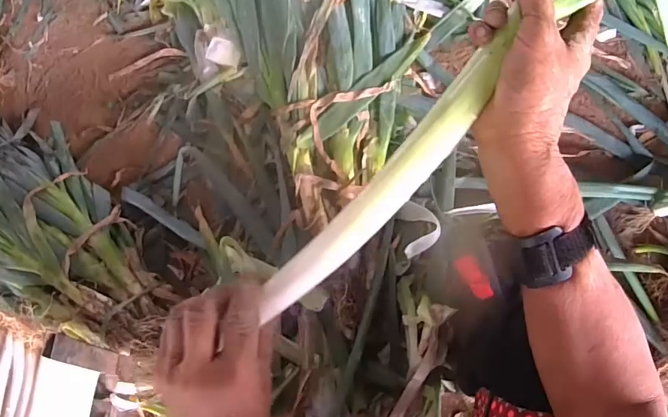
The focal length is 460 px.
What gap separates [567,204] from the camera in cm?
26.1

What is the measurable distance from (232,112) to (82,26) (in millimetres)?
748

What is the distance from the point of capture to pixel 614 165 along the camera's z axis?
80.4 centimetres

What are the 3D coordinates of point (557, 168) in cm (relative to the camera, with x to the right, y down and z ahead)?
(13.9, -2.1, 26.0)

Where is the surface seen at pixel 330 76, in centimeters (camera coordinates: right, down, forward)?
(-0.3, -25.6, 87.6)

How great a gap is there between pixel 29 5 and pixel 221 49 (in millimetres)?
1060

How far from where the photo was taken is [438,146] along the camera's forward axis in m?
0.281

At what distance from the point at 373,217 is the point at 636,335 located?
21.2 cm

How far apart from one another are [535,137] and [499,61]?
5.9 cm

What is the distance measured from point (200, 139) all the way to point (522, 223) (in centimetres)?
83.1

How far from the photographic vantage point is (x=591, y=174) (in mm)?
802

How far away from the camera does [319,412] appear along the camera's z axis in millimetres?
702

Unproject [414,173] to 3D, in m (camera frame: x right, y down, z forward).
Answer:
(0.051, -0.021, 0.286)

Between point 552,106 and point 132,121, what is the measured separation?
1.019 meters

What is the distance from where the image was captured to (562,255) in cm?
26.2

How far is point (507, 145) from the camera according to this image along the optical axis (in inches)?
10.59

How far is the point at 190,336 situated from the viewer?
272 mm

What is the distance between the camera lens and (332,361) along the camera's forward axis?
2.480 feet
